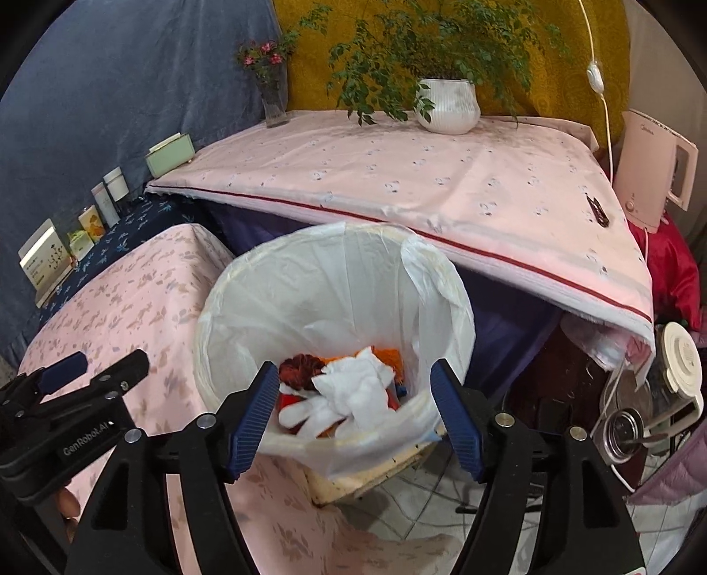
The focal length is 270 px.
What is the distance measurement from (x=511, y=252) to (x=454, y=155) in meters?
0.284

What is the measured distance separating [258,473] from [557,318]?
47.3cm

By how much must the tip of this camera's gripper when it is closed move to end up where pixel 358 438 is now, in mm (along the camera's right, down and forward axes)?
(1, 47, 18)

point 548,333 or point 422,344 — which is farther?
point 548,333

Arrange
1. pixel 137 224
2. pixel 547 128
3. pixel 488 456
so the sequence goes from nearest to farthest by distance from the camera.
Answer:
pixel 488 456, pixel 547 128, pixel 137 224

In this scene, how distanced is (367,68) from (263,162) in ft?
1.018

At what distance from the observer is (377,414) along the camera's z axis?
27.7 centimetres

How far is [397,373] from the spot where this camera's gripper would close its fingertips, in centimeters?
28.2

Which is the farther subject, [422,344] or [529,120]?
[529,120]

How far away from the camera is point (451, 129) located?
0.507 m

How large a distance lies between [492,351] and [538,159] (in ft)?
1.357

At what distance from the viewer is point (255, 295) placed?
31.3 centimetres

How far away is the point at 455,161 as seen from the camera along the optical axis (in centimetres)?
39.0

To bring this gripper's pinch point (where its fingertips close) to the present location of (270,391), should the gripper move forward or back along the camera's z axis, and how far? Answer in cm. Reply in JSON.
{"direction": "back", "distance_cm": 2.8}

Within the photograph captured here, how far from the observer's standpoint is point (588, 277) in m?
0.184

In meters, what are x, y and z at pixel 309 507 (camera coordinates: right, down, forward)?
(-0.045, 0.208, 0.210)

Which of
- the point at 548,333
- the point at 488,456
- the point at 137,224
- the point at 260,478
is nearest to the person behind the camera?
the point at 488,456

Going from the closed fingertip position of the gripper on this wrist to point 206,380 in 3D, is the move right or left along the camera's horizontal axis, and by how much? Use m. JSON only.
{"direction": "left", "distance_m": 0.121}

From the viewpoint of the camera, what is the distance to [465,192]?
1.001 ft

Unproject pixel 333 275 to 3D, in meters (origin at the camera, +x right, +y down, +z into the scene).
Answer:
(-0.028, -0.029, 0.354)

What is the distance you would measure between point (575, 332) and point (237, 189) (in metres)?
0.578

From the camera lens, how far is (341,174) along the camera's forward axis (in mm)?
383

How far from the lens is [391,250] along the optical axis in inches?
11.65

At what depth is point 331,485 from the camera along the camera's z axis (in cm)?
33.6

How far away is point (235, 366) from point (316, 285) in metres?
0.154

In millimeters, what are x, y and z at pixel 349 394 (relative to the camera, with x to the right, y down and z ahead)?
(-7, 110, 298)

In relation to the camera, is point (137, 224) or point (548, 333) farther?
point (137, 224)
